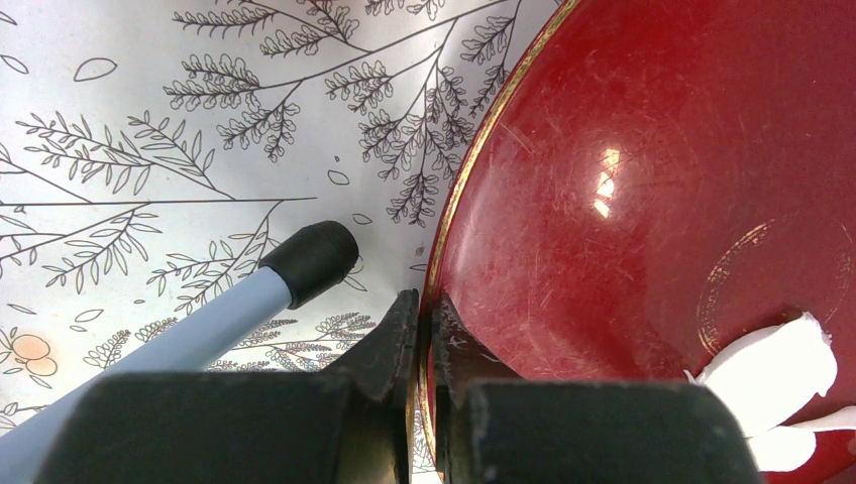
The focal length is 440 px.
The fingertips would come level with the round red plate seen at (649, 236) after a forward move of 2 cm.
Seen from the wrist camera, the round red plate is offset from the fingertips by 8 cm right.
